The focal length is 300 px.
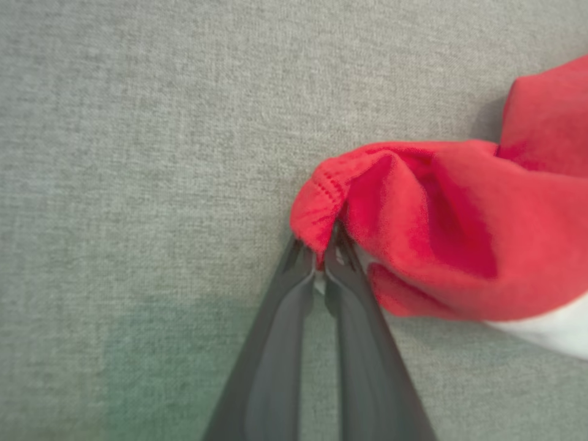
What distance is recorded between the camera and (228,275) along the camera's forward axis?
0.093m

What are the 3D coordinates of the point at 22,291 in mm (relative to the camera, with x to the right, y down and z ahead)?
(-71, 19, 80)

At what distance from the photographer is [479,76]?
12.8cm

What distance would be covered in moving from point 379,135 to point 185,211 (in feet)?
0.243

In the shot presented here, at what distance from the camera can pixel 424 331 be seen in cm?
10.6

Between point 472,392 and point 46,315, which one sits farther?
point 472,392

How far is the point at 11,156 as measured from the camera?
3.28 inches

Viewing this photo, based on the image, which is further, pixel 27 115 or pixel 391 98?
pixel 391 98

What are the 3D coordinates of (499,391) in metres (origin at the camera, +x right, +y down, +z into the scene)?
(0.078, 0.066, 0.109)

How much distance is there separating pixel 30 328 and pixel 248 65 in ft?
0.331

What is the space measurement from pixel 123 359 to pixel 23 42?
98 millimetres

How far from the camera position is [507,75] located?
133mm

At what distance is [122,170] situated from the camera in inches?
3.52

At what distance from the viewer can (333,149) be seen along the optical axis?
0.347ft

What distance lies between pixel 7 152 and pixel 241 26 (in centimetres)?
8.2

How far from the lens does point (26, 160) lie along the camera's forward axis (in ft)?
0.276

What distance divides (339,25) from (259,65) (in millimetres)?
40

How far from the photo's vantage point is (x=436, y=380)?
0.103 meters

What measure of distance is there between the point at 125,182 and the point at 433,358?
0.385 ft

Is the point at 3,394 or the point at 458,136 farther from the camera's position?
the point at 458,136

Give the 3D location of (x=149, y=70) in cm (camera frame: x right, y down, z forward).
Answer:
(-4.6, -4.8, 9.5)
